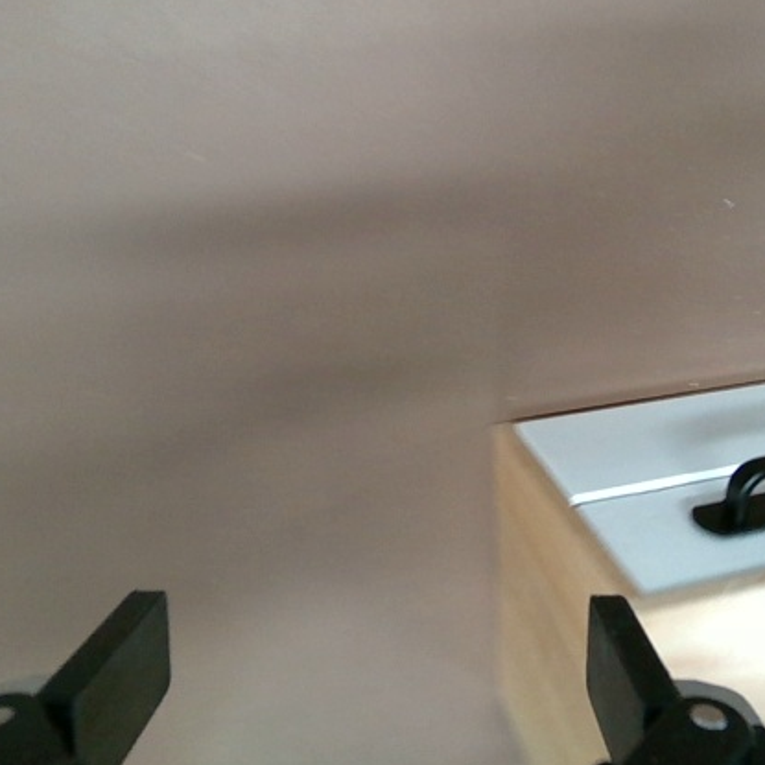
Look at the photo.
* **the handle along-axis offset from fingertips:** 0.212 m
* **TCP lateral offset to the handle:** 0.184 m to the right
